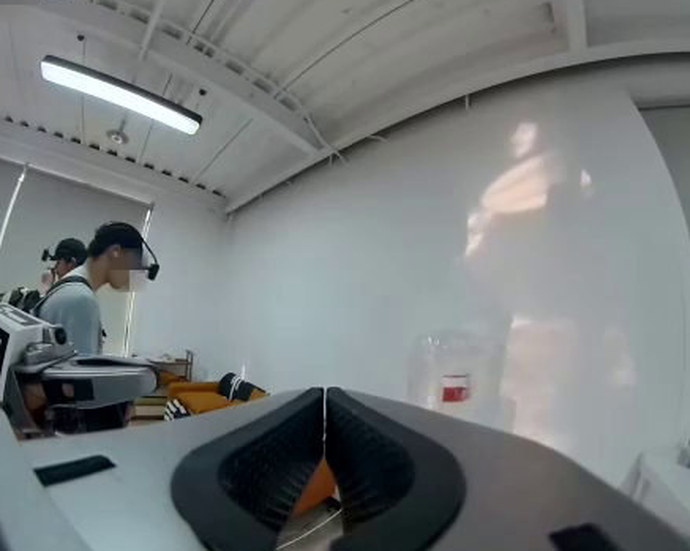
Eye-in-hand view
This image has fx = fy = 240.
Input: Is the separation between the spot at pixel (x=469, y=172) and the camera under 3 feet? (yes/no)
Output: no
Input: Pick the farther one: the spot at pixel (x=136, y=163) or the bottle near (x=453, y=373).
Output: The spot at pixel (x=136, y=163) is more distant.
Input: Can you tell how far the spot at pixel (x=400, y=250) is from the camera?
Output: I'd estimate 4.7 feet.
